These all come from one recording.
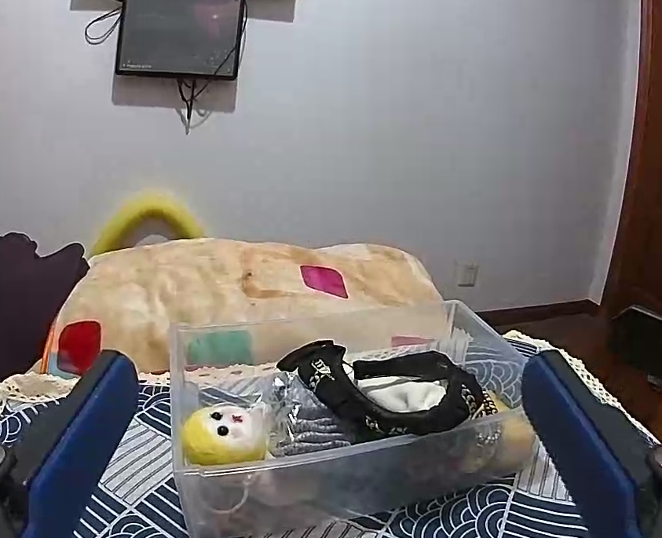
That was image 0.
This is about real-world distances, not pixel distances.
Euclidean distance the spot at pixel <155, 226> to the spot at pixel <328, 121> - 2.3 feet
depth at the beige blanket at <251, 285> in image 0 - 2.7 feet
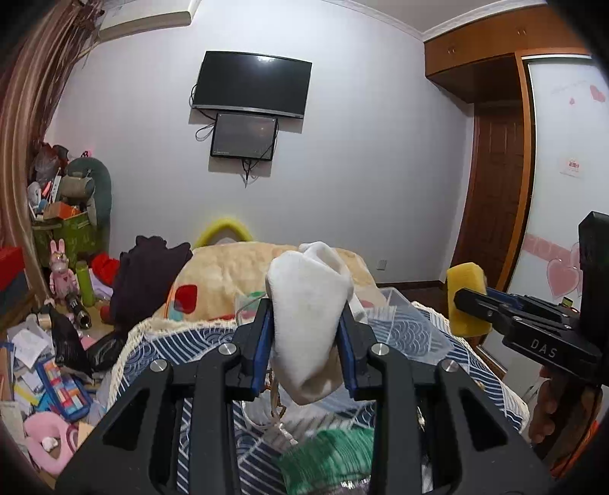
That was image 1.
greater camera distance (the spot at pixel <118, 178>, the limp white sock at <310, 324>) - The spot at pixel <118, 178>
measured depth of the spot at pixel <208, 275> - 2.2 feet
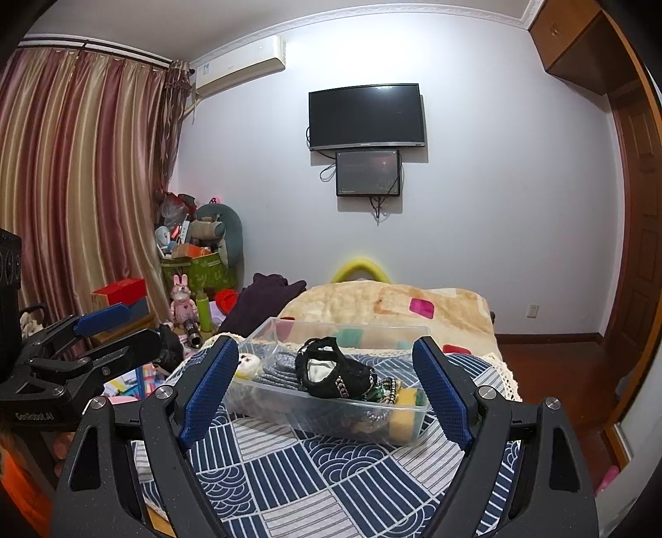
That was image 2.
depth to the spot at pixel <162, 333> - 2.5 feet
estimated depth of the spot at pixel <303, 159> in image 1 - 5.0 feet
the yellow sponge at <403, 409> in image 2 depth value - 0.7 feet
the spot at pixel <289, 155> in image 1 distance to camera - 4.9 feet
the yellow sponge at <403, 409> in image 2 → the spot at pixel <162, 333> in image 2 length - 2.8 feet
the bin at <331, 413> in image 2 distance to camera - 0.8 feet
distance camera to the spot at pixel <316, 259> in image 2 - 5.8 feet
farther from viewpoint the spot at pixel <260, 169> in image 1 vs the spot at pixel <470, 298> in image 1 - The spot at pixel <260, 169> in image 1
